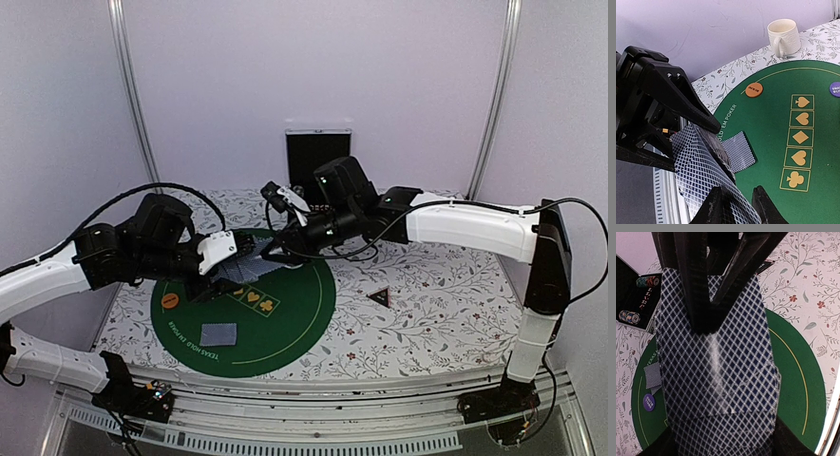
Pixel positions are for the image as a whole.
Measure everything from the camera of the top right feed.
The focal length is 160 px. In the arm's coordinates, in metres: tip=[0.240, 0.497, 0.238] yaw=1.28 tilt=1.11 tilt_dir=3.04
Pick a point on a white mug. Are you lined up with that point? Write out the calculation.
White mug: pixel (784, 36)
Where the gripper would land if it went straight down: (737, 192)
Offset right in the picture: about 0.102 m
Offset up in the picture: about 0.399 m
Picture right, in the arm's axes = (cos(yaw), sin(yaw)) = (cos(1.28), sin(1.28)) = (0.287, 0.958)
Picture up, in the arm's axes = (-sin(yaw), cos(yaw)) = (-0.958, 0.287)
Move = offset right * picture right + offset up * picture up = 0.102 * (0.287, 0.958) + 0.399 * (-0.958, 0.287) = (-0.353, 0.212) m
Target = tip + move = (0.240, 0.497) + (-0.353, 0.212) = (-0.113, 0.709) m
Length of the move = sqrt((-0.353)^2 + 0.212^2) = 0.412 m
Lined up (within 0.02 m)? 0.412 >= 0.02, so no
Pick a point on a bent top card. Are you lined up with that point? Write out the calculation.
Bent top card: pixel (701, 168)
Where the gripper would land if it went straight down: (737, 192)
Offset right in the picture: about -0.029 m
Offset up in the picture: about 0.020 m
Picture right, in the arm's axes = (cos(yaw), sin(yaw)) = (cos(1.28), sin(1.28)) = (0.287, 0.958)
Picture up, in the arm's axes = (-sin(yaw), cos(yaw)) = (-0.958, 0.287)
Move = offset right * picture right + offset up * picture up = -0.029 * (0.287, 0.958) + 0.020 * (-0.958, 0.287) = (-0.027, -0.022) m
Target = tip + move = (0.240, 0.497) + (-0.027, -0.022) = (0.213, 0.475) m
Length of the move = sqrt((-0.027)^2 + (-0.022)^2) = 0.035 m
Lined up (within 0.02 m)? 0.035 >= 0.02, so no
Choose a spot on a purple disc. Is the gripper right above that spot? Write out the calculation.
Purple disc: pixel (838, 88)
Where the gripper would land if it went straight down: (737, 192)
Offset right in the picture: about 0.191 m
Offset up in the picture: about 0.222 m
Picture right, in the arm's axes = (cos(yaw), sin(yaw)) = (cos(1.28), sin(1.28)) = (0.287, 0.958)
Picture up, in the arm's axes = (-sin(yaw), cos(yaw)) = (-0.958, 0.287)
Move = offset right * picture right + offset up * picture up = 0.191 * (0.287, 0.958) + 0.222 * (-0.958, 0.287) = (-0.158, 0.247) m
Target = tip + move = (0.240, 0.497) + (-0.158, 0.247) = (0.082, 0.744) m
Length of the move = sqrt((-0.158)^2 + 0.247^2) = 0.293 m
Lined up (within 0.02 m)? 0.293 >= 0.02, so no
